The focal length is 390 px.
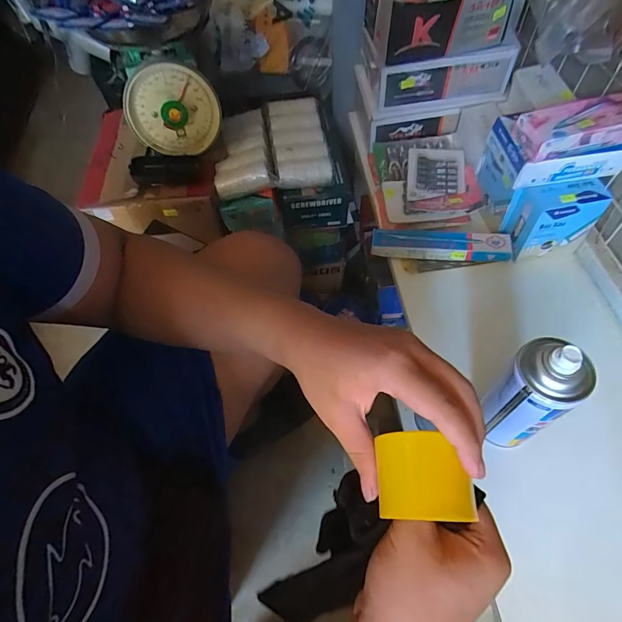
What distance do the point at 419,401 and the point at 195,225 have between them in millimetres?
540

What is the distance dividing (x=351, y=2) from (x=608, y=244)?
25.52 inches

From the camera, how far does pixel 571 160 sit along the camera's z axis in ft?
1.646

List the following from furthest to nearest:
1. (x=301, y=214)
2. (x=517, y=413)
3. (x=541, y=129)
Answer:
(x=301, y=214) > (x=541, y=129) > (x=517, y=413)

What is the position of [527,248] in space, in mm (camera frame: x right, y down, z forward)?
(322, -93, 573)

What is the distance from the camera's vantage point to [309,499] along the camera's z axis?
790 millimetres

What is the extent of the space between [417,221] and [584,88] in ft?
0.980

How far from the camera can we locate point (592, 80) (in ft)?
1.808

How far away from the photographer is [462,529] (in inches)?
10.08

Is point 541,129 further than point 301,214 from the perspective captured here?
No

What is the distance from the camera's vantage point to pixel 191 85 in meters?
0.613

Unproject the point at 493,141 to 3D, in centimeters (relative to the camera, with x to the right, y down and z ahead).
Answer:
(26.8, -24.9, 57.1)

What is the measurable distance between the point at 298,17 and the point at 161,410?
0.781 meters

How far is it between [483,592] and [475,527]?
1.44 inches

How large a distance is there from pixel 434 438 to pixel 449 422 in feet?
0.050

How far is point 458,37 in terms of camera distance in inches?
24.09

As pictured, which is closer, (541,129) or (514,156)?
(541,129)

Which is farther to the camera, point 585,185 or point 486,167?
point 486,167

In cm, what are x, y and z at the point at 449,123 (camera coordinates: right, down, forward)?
(25.3, -34.2, 70.9)

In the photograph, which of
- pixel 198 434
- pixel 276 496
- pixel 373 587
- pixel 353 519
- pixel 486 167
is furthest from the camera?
pixel 276 496

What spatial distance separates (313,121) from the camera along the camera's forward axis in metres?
0.733

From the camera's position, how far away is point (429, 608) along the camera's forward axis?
0.222 meters

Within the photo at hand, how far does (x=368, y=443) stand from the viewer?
274mm
